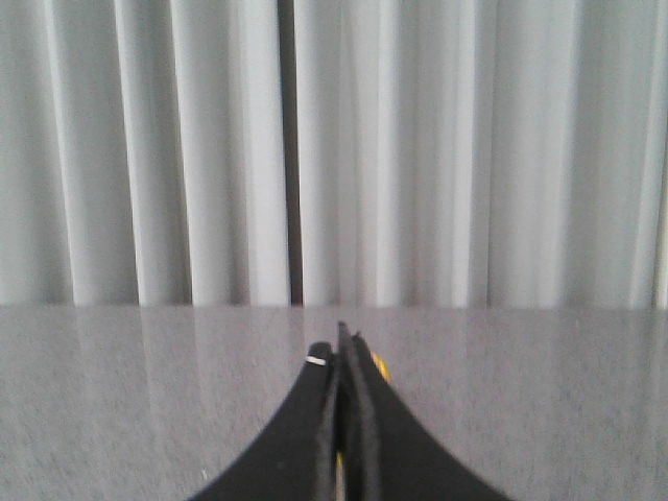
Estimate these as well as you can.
How far is the surface at (x=338, y=375) from me, looking through this camera? Round it. Answer in a sentence.
That's 0.09 m.
Depth reading at the surface at (x=256, y=361)? Round it. Tell me briefly.
Around 0.60 m.
how far is the surface at (x=138, y=152) from the surface at (x=338, y=375) in real life
Round it. Answer in a sentence.
They're about 0.75 m apart.
how far is it the surface at (x=256, y=361) to the surface at (x=347, y=297)
Round it. Answer in a sentence.
It's about 0.25 m.
How far from the camera would you say the surface at (x=350, y=225) is? Round it. Tell me briefly.
Roughly 0.79 m from the viewpoint.
Could you check if the surface at (x=70, y=49) is closer to the camera than 0.42 m?
no
Distance of the surface at (x=347, y=297) from the lens? Round it. Answer in a sentence.
The depth is 0.81 m.
